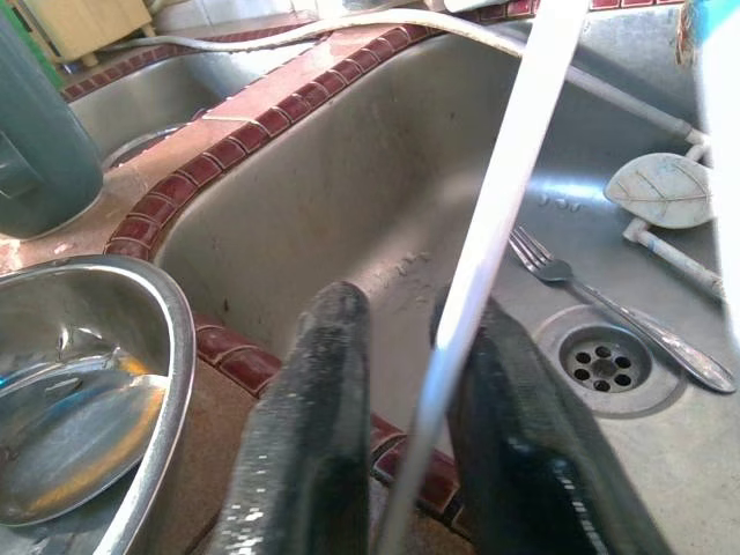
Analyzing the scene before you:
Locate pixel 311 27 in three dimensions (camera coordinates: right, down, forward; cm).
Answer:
(-5.9, -23.6, 45.2)

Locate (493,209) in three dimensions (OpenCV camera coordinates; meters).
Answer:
(0.018, -0.009, 0.069)

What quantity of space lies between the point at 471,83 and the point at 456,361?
36.3 cm

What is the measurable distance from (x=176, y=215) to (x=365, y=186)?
15.9 centimetres

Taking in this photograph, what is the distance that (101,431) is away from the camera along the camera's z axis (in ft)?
0.405

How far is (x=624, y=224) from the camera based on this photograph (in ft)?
1.162

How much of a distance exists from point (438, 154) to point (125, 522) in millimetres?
381

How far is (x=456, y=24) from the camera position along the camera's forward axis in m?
0.354

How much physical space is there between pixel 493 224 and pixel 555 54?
0.090 ft

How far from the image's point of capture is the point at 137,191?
0.264m

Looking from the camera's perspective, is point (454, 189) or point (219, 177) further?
point (454, 189)

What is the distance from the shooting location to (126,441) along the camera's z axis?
120mm

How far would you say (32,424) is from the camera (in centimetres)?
13.2

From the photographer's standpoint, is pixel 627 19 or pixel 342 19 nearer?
pixel 627 19

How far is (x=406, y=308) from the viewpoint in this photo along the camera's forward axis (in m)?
0.364

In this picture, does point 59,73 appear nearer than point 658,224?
No

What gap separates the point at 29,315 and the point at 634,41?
0.367 m

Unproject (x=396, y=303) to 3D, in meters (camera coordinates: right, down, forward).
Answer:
(0.019, 0.027, 0.370)

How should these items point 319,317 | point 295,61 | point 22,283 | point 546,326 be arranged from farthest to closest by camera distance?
point 295,61 > point 546,326 > point 22,283 > point 319,317

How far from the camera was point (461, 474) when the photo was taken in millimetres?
75

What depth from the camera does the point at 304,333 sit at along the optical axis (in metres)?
0.080

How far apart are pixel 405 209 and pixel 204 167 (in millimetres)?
187

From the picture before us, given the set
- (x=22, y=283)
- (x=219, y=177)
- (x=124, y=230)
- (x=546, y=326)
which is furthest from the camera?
(x=546, y=326)
